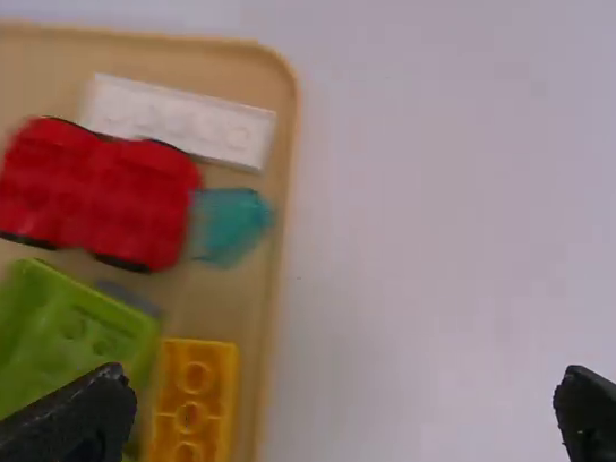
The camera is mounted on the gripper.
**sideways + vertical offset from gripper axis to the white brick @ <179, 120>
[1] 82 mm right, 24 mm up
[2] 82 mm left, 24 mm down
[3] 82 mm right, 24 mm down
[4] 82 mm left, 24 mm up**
[4]

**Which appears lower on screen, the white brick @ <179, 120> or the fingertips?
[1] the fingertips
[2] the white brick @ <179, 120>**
[1]

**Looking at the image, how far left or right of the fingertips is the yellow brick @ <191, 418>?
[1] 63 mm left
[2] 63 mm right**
[1]

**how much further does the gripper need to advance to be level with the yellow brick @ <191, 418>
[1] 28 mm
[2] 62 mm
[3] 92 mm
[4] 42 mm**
[2]

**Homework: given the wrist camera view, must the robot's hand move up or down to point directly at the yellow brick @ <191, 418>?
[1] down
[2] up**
[1]

